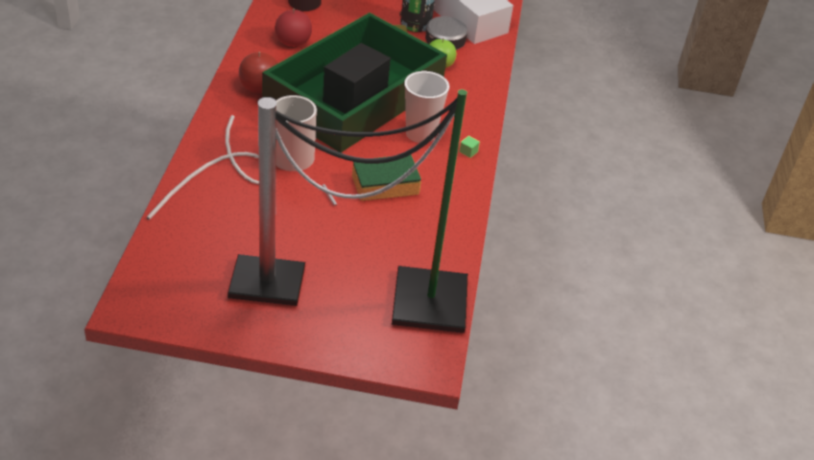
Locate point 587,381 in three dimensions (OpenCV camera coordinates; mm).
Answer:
(448, 377, 2661)

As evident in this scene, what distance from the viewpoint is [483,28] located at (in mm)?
2225

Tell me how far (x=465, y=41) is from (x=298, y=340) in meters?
0.869

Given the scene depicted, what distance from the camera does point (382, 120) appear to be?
2.003 meters

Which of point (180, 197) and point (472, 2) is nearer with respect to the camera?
point (180, 197)

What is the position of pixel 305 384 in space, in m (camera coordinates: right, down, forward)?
(-0.243, 0.371, 2.576)

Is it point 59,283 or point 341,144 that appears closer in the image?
point 341,144

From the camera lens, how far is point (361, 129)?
6.430 ft

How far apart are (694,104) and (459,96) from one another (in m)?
2.327

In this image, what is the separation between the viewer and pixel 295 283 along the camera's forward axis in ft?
5.520

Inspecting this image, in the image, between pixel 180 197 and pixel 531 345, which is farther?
pixel 531 345

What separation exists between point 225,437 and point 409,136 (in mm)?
896

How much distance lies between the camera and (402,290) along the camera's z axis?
1691 mm

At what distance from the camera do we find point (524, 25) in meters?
3.817

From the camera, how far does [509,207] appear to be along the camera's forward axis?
3.105 metres

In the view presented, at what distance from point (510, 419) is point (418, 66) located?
91.3cm

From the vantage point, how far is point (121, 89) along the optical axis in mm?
3341
